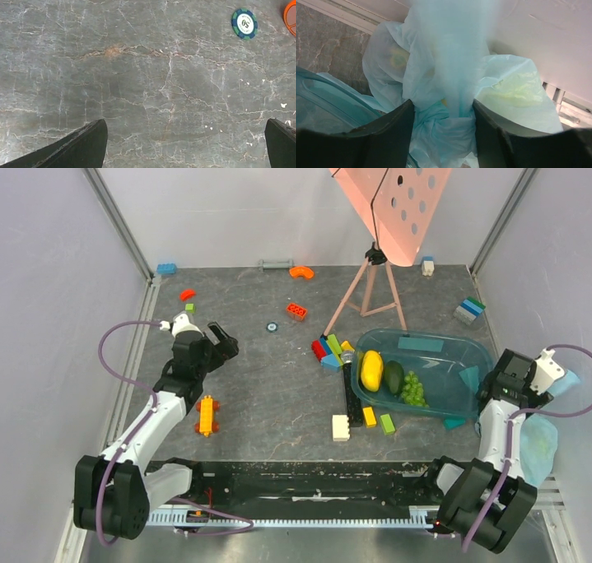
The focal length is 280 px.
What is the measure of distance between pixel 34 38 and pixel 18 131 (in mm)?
80

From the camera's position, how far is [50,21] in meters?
0.263

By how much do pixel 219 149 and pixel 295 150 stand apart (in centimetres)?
21.1

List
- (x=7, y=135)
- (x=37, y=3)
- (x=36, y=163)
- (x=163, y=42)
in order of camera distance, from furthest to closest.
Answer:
(x=163, y=42) → (x=37, y=3) → (x=7, y=135) → (x=36, y=163)

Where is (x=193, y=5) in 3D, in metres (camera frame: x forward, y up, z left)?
(0.317, 0.090, -0.053)

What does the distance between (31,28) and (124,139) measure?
128mm

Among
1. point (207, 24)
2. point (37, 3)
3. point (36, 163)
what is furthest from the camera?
point (207, 24)

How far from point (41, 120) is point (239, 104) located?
0.212 metres

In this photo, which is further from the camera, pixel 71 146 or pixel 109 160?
pixel 109 160

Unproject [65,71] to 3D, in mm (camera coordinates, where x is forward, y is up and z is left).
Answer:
(262, 11, 72)

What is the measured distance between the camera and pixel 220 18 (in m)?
0.328

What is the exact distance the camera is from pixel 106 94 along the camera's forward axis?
27.1 cm

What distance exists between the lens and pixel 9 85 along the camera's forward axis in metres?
0.246

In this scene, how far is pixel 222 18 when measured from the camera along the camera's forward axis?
32.9 centimetres

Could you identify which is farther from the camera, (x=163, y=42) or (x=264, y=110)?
(x=264, y=110)

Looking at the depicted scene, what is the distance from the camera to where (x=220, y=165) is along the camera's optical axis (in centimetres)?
30.2

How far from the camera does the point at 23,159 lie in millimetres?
99

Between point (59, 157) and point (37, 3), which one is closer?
point (59, 157)

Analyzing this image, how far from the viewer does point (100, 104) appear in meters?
0.268

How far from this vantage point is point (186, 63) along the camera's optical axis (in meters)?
0.304

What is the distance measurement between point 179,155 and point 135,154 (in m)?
0.048

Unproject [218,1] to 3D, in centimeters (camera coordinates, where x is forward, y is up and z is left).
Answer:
(33.0, 10.0, -8.6)
